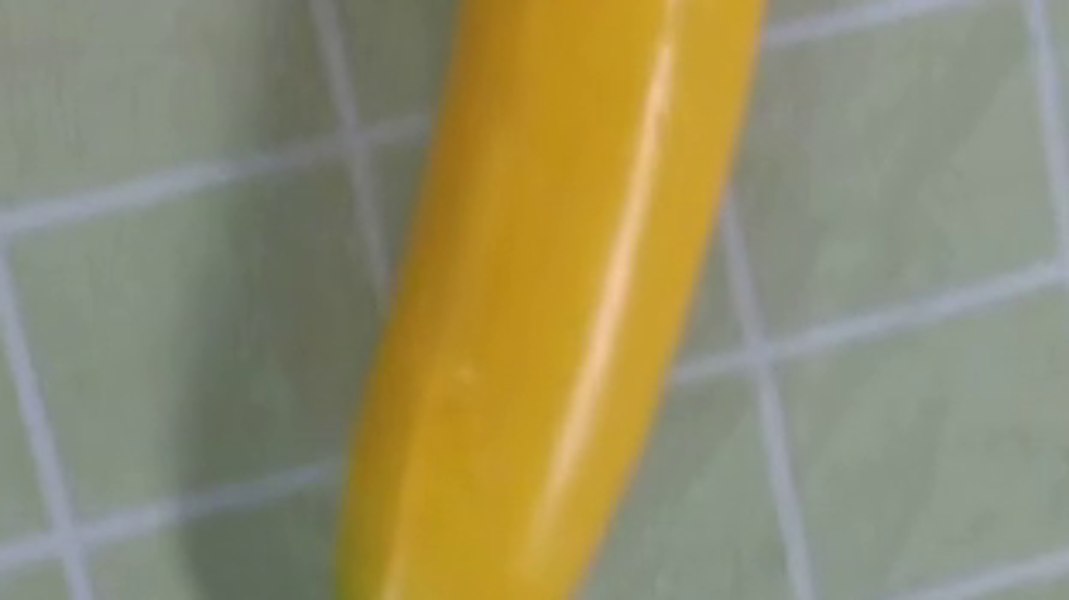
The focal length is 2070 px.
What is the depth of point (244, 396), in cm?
27.1
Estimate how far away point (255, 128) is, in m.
0.268
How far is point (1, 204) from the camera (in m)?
0.262
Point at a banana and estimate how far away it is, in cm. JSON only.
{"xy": [601, 77], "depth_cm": 23.9}
